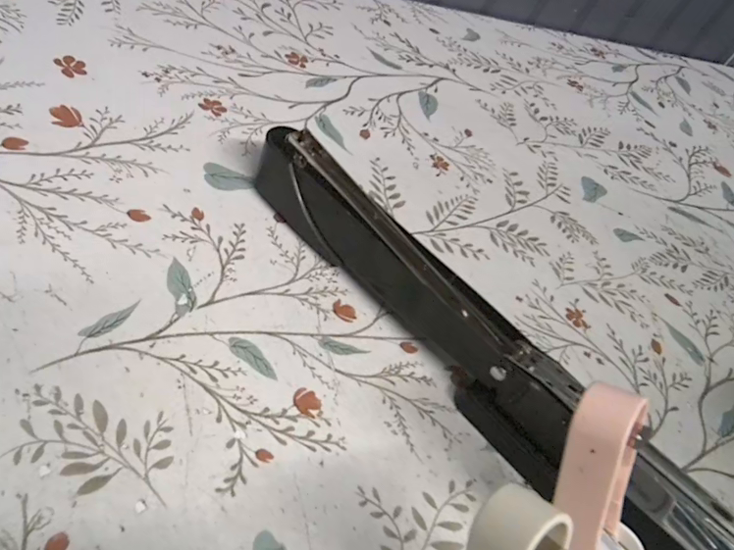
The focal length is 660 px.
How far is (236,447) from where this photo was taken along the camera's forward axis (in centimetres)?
22.3

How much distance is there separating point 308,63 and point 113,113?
0.488 feet

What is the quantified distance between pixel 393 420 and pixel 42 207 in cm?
16.3

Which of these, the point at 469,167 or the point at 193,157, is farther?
the point at 469,167

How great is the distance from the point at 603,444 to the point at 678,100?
51.9 centimetres

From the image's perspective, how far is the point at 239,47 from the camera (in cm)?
40.3

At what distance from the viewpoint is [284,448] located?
231 millimetres

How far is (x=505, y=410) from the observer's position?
0.278 meters

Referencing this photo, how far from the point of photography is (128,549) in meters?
0.182

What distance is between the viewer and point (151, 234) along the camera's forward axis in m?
0.270

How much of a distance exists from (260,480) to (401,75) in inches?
12.40

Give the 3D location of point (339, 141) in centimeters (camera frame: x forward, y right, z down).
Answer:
(38.0, -1.9, -6.8)

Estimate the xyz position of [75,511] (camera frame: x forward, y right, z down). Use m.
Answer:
(0.182, -0.088, 0.067)

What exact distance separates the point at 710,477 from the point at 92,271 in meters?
0.286

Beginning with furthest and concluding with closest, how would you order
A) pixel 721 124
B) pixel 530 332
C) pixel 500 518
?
1. pixel 721 124
2. pixel 530 332
3. pixel 500 518

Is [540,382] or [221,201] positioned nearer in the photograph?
[540,382]

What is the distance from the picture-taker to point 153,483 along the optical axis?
0.200 meters

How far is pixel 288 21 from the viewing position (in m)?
0.449

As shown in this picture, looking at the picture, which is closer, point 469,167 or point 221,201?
point 221,201

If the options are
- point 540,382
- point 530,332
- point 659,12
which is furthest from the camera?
point 659,12

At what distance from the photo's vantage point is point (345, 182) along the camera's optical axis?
300 millimetres

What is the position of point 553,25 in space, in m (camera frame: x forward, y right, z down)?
(0.715, 0.173, -0.224)

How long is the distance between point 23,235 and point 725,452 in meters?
0.331
